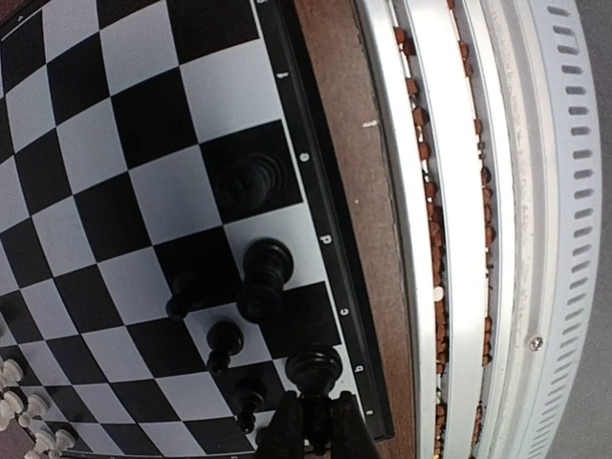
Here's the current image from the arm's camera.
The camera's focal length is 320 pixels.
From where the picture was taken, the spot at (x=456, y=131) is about 12.7 centimetres away.
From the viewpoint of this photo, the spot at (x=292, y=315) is 12.8 centimetres away.
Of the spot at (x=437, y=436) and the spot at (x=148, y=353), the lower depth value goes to the spot at (x=148, y=353).
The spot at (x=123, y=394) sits 14.0 centimetres from the camera.
